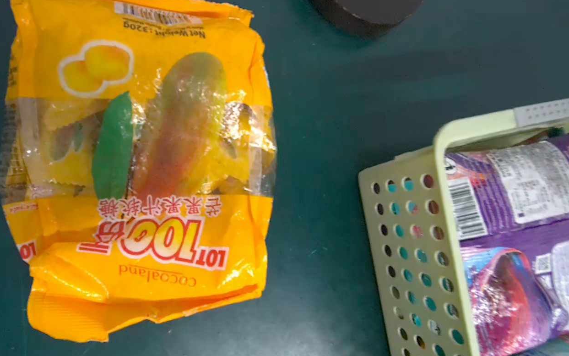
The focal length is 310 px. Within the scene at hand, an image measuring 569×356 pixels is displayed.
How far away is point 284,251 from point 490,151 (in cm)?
15.4

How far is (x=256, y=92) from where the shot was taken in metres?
0.175

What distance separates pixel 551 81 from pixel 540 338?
0.261 meters

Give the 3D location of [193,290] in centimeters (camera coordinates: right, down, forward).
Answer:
(-4.9, 5.7, 15.6)

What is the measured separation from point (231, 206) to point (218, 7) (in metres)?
0.111

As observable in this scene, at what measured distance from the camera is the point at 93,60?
134mm

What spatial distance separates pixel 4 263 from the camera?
155 millimetres

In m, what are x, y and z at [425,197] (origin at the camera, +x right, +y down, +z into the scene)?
(0.082, 0.012, 0.204)

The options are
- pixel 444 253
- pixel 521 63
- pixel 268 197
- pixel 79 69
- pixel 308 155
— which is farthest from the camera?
pixel 521 63

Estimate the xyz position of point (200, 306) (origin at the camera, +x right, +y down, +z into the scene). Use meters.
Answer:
(-0.046, 0.064, 0.155)

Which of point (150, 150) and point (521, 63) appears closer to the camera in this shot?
point (150, 150)

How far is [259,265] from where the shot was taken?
0.554 feet

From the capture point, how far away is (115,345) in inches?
6.88

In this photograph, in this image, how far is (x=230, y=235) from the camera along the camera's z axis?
0.540 feet

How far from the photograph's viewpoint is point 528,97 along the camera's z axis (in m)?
0.355

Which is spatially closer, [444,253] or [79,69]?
[79,69]

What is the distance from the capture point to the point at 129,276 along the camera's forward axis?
147 millimetres

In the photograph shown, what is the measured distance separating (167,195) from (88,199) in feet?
0.136

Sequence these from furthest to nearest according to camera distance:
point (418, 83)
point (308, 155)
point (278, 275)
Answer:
point (418, 83) → point (308, 155) → point (278, 275)

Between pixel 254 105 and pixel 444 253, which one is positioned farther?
pixel 444 253

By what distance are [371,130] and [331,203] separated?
0.069m

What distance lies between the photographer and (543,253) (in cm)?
23.2

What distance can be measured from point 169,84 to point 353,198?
0.550 feet
